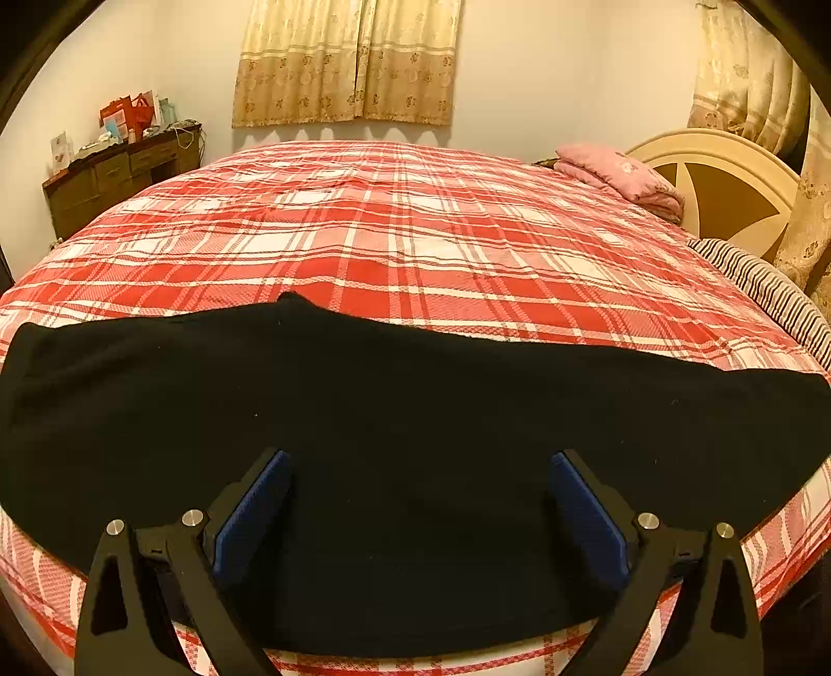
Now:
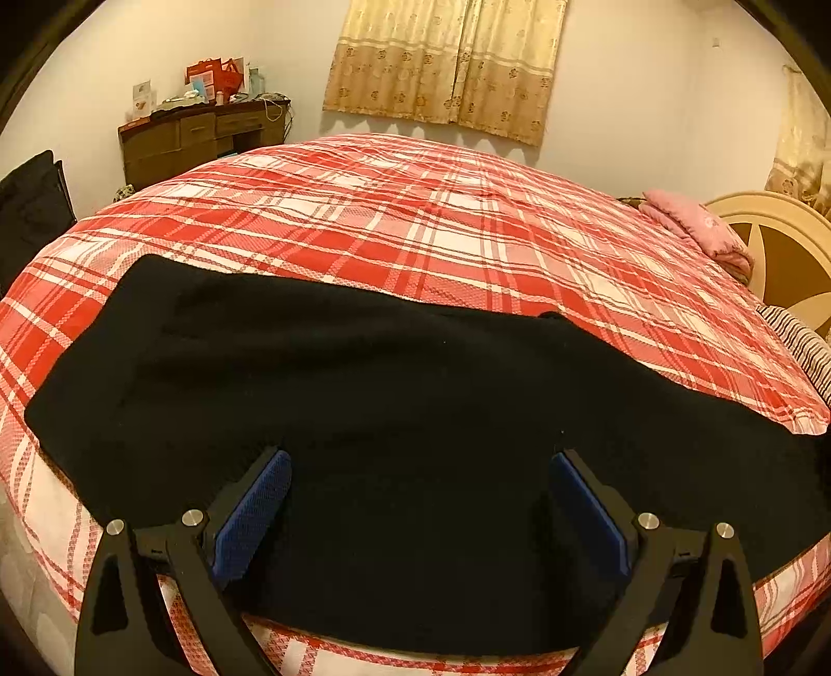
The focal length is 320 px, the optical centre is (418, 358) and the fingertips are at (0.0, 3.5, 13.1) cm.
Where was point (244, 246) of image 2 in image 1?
[93, 297]
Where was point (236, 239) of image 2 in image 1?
[89, 292]
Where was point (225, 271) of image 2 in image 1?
[72, 323]
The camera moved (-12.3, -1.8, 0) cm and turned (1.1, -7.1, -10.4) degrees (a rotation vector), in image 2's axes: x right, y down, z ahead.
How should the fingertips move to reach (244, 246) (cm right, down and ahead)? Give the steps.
In image 1: (93, 297)
Lens distortion: too large to triangulate
Depth by eye ≈ 20.0 cm
Right of the camera ≈ -12.8 cm
Down from the camera ≈ -8.2 cm
From the fingertips = (right, down, depth) − fingertips = (-12.8, -8.2, 20.0) − (0.0, 3.5, 13.1) = (-12.8, -11.7, 6.9) cm
Between the fingers? no
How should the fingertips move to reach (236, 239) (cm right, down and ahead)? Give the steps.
In image 1: (89, 292)
Lens distortion: too large to triangulate
Depth by eye ≈ 20.5 cm
Right of the camera ≈ -14.1 cm
Down from the camera ≈ -9.2 cm
From the fingertips = (right, down, depth) − fingertips = (-14.1, -9.2, 20.5) − (0.0, 3.5, 13.1) = (-14.1, -12.7, 7.4) cm
Between the fingers? no
